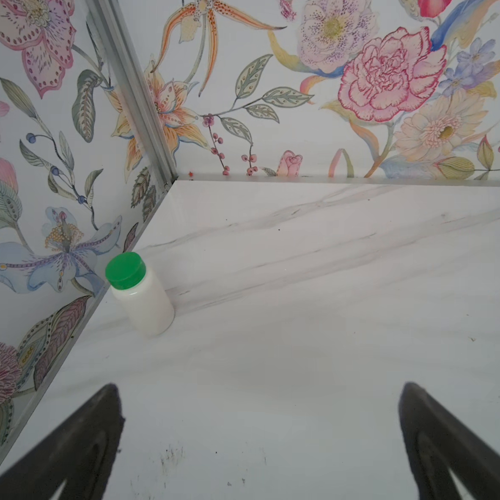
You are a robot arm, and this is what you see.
Would the gripper still be short of the green-capped bottle at pixel x=141, y=296 after advancing 35 centimetres in the direction it points? Return a boolean. False
The green-capped bottle at pixel x=141, y=296, left or right of the fingertips, and how much, in centimetres? 13.1 centimetres left, roughly.
